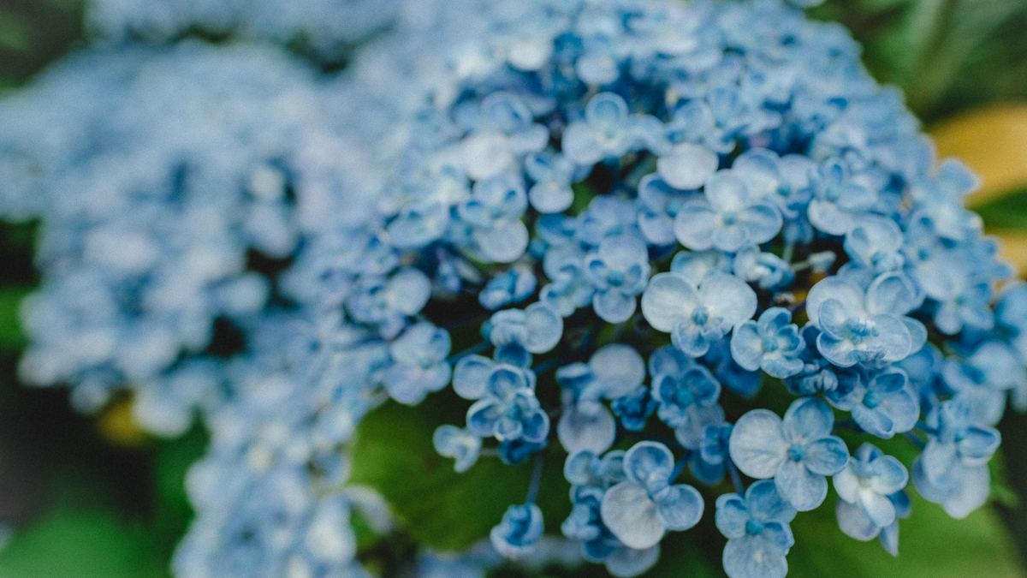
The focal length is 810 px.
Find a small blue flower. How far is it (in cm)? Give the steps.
Location: (791, 449)
Edges: (734, 426), (840, 470)
Size in the image = sqrt((840 - 734)^2 + (470 - 426)^2) = 115 px
Physical size: about 2.3 cm
Depth = focal length * physical size / size in the image = 810 * 2.3 / 115 = 16.2 cm
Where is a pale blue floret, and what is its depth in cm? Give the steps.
Location: (956, 460)
Edges: (953, 516), (958, 398)
Size in the image = sqrt((958 - 953)^2 + (516 - 398)^2) = 118 px
Physical size: about 2.6 cm
Depth = focal length * physical size / size in the image = 810 * 2.6 / 118 = 17.8 cm
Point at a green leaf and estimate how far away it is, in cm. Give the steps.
Location: (436, 480)
Edges: (354, 443), (564, 517)
Size in the image = sqrt((564 - 354)^2 + (517 - 443)^2) = 223 px
Physical size: about 5.9 cm
Depth = focal length * physical size / size in the image = 810 * 5.9 / 223 = 21.4 cm
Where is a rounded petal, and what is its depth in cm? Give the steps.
Location: (758, 443)
Edges: (758, 409), (758, 477)
Size in the image = 477 - 409 = 68 px
Physical size: about 1.4 cm
Depth = focal length * physical size / size in the image = 810 * 1.4 / 68 = 16.7 cm
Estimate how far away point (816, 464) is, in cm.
16.1
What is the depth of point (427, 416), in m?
0.22
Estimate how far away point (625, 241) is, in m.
0.18
